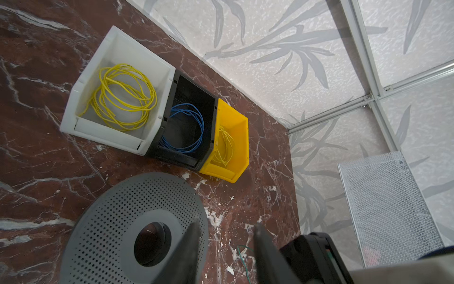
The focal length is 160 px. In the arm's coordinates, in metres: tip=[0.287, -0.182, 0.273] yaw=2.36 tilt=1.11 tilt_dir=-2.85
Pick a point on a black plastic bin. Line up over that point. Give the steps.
Black plastic bin: pixel (180, 130)
Spot straight below the gripper: (126, 227)
Gap right in the picture ≈ 0.091 m
Gap up in the picture ≈ 0.199 m
Picture right, in the arm's axes = (cos(yaw), sin(yaw)) = (cos(2.36), sin(2.36)) = (-0.710, 0.704)
Picture up, in the arm's axes = (-sin(yaw), cos(yaw)) = (-0.704, -0.710)
Move = gap right * picture right + gap up * picture up = 0.091 * (-0.710, 0.704) + 0.199 * (-0.704, -0.710) = (-0.205, -0.077) m
New position = tip + move = (0.287, -0.182) + (-0.205, -0.077) = (0.082, -0.259) m
Distance to move = sqrt((-0.205)^2 + (-0.077)^2) = 0.219 m
Lined up already (within 0.02 m)? 0.219 >= 0.02, so no
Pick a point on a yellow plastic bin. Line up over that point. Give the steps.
Yellow plastic bin: pixel (230, 119)
Spot straight below the gripper: (126, 227)
Gap right in the picture ≈ 0.225 m
Gap up in the picture ≈ 0.266 m
Picture right, in the arm's axes = (cos(yaw), sin(yaw)) = (cos(2.36), sin(2.36)) = (-0.710, 0.704)
Picture up, in the arm's axes = (-sin(yaw), cos(yaw)) = (-0.704, -0.710)
Move = gap right * picture right + gap up * picture up = 0.225 * (-0.710, 0.704) + 0.266 * (-0.704, -0.710) = (-0.347, -0.030) m
New position = tip + move = (0.287, -0.182) + (-0.347, -0.030) = (-0.060, -0.212) m
Distance to move = sqrt((-0.347)^2 + (-0.030)^2) = 0.348 m
Lined up already (within 0.02 m)? 0.348 >= 0.02, so no
